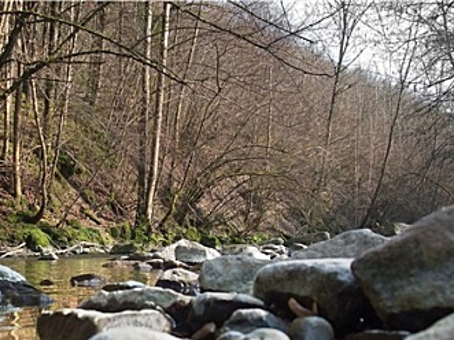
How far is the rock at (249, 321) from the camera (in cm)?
309.8
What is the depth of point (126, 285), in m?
4.941
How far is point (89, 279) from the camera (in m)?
6.742
